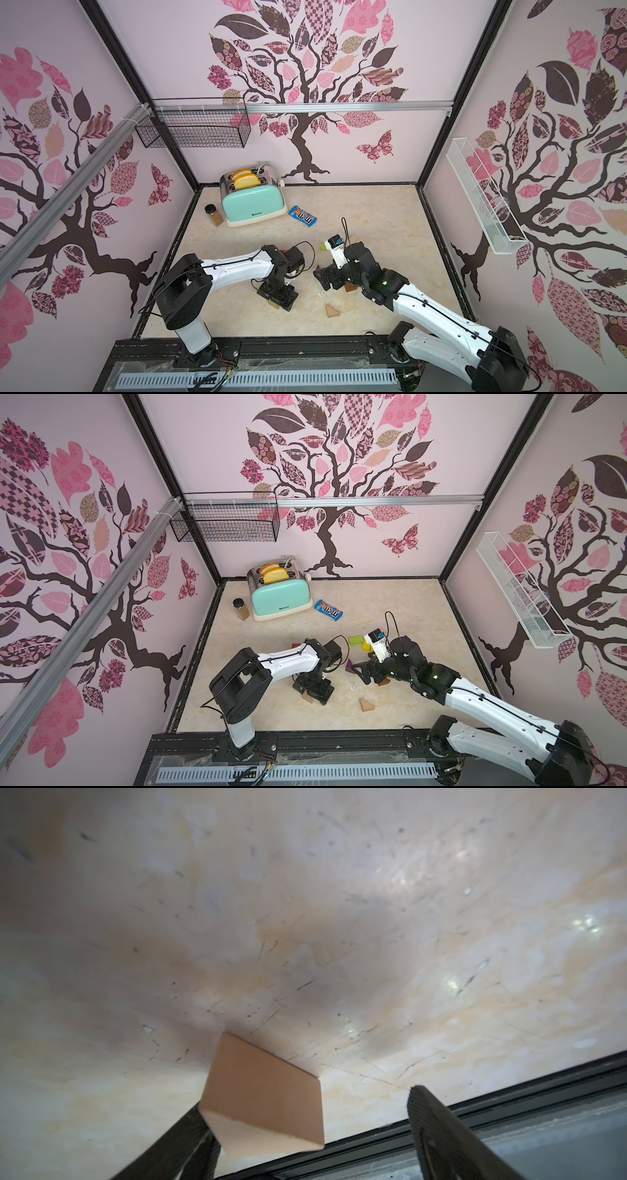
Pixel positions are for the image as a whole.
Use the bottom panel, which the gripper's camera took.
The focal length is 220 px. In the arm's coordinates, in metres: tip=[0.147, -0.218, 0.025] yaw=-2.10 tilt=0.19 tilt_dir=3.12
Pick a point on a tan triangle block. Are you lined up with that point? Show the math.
Tan triangle block: pixel (264, 1093)
Going straight down, the gripper lands at: (313, 1062)
Gap right in the picture ~ -0.020 m
Gap up in the picture ~ 0.009 m, ignoring height (the point only appears below the landing spot because of the viewpoint)
Picture right, in the arm's axes = (cos(yaw), sin(yaw)) = (cos(-2.10), sin(-2.10)) = (-0.505, -0.863)
Picture up, in the arm's axes = (-sin(yaw), cos(yaw)) = (0.863, -0.505)
Move = gap right * picture right + gap up * picture up = -0.020 * (-0.505, -0.863) + 0.009 * (0.863, -0.505) = (0.018, 0.013) m
Target = tip + move = (0.147, -0.218) + (0.018, 0.013) = (0.165, -0.205) m
Length of the move = sqrt(0.018**2 + 0.013**2) = 0.022 m
Lined up (within 0.02 m)? 0.022 >= 0.02, so no
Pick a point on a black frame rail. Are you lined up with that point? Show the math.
Black frame rail: pixel (510, 1097)
Going straight down, the gripper lands at: (313, 1062)
Gap right in the picture ~ 0.133 m
Gap up in the picture ~ -0.053 m
Picture right, in the arm's axes = (cos(yaw), sin(yaw)) = (cos(-2.10), sin(-2.10)) = (-0.505, -0.863)
Picture up, in the arm's axes = (-sin(yaw), cos(yaw)) = (0.863, -0.505)
Move = gap right * picture right + gap up * picture up = 0.133 * (-0.505, -0.863) + (-0.053) * (0.863, -0.505) = (-0.113, -0.088) m
Target = tip + move = (0.147, -0.218) + (-0.113, -0.088) = (0.034, -0.306) m
Length of the move = sqrt((-0.113)**2 + (-0.088)**2) = 0.143 m
Lined up (within 0.02 m)? 0.143 >= 0.02, so no
